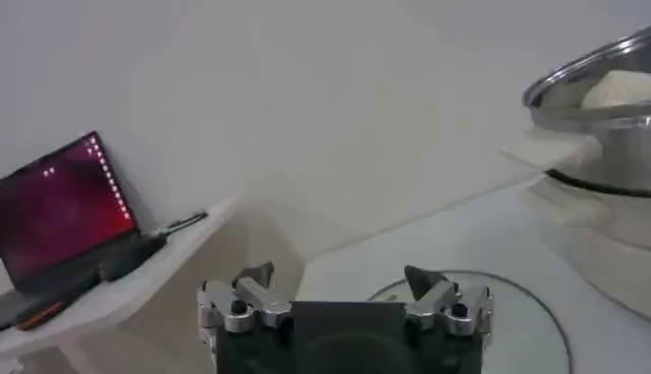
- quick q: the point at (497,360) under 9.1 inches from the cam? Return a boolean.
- False
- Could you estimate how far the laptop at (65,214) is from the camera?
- 30.3 inches
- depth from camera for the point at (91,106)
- 28.6 inches
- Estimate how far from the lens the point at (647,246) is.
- 11.0 inches
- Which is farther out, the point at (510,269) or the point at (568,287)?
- The point at (510,269)
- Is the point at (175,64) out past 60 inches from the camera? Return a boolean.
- False
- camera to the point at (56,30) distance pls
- 26.9 inches
